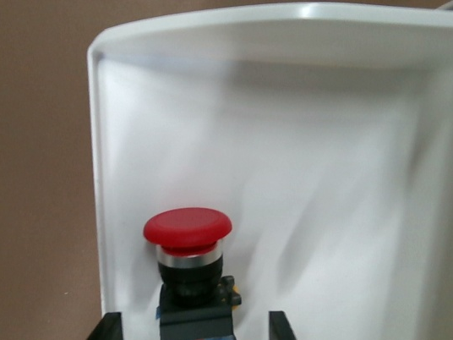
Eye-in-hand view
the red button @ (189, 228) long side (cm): 3.6
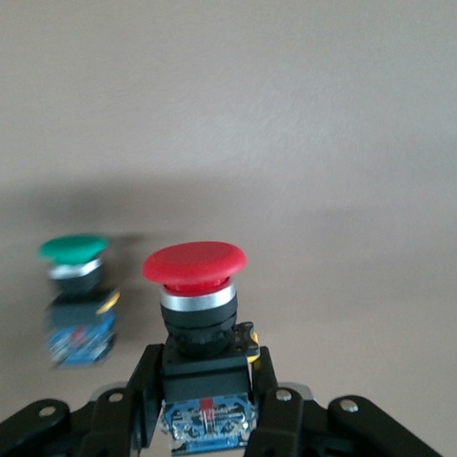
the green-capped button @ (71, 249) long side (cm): 3.8
